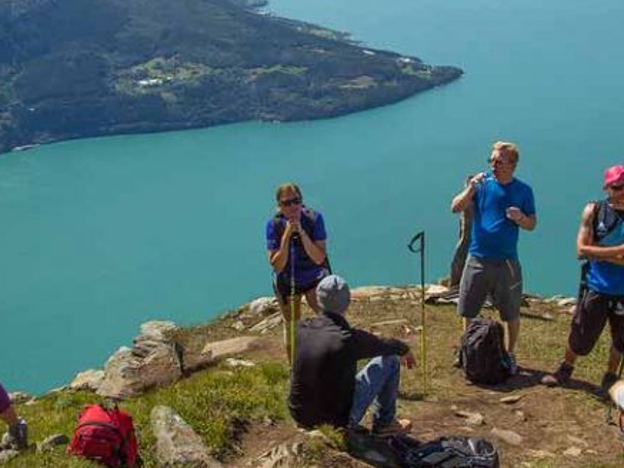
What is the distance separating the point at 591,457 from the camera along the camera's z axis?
9639mm

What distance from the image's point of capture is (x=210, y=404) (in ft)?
33.0

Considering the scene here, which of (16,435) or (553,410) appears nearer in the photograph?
(16,435)

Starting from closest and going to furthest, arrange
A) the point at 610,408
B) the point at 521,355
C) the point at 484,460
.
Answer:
the point at 484,460
the point at 610,408
the point at 521,355

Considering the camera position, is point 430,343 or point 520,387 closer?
point 520,387

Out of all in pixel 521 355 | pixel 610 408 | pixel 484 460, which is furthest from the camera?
pixel 521 355

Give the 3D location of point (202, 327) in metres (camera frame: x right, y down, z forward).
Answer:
(-2.35, 2.00, 18.81)

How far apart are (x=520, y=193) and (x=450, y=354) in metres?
3.51

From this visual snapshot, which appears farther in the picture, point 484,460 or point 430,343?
point 430,343

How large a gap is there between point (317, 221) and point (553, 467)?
4244 mm

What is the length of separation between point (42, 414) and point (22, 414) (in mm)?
685

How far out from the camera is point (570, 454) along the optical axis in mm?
9746

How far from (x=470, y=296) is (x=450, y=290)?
5.68 metres

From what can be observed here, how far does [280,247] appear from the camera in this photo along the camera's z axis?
11.5 m

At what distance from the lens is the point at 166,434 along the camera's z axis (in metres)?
8.98

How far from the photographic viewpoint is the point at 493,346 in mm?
12047

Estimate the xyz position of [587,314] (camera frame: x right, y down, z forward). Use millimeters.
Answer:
(3527, 1032, 11092)

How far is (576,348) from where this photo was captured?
11362 millimetres

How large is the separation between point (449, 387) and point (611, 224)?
10.7ft

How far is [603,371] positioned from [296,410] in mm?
5273

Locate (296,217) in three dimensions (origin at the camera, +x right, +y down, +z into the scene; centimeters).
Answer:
(-20, -21, 1129)

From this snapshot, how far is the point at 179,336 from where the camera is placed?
1803 centimetres

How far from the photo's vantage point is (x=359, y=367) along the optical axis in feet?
39.6
